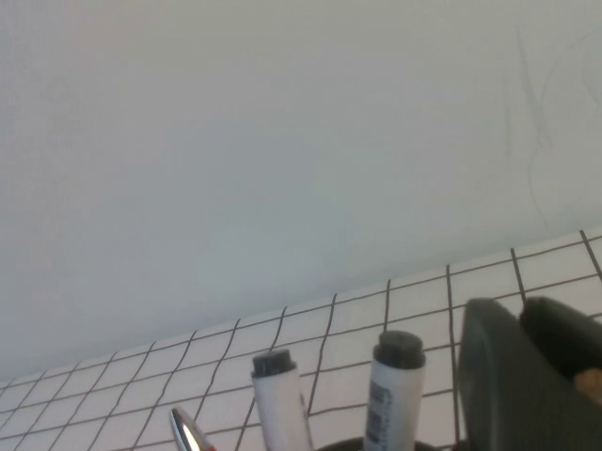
- Would you say the point at (589, 68) or the point at (183, 86) is farther from the camera? Tell me briefly.
- Probably the point at (183, 86).
- In the actual world, the point at (264, 122) is how far from the point at (197, 118)? Tell me briefly.
- Approximately 0.055 meters.
- Which is nearer to the camera, would you say: the point at (240, 318) or the point at (338, 48)? Tell me briefly.
- The point at (338, 48).
- Need the farther of the point at (264, 122) and the point at (517, 430) from the camera. Answer in a sentence.
- My answer is the point at (264, 122).
- Estimate depth: the point at (197, 118). Tell me briefly.
- Estimated at 0.447 meters.
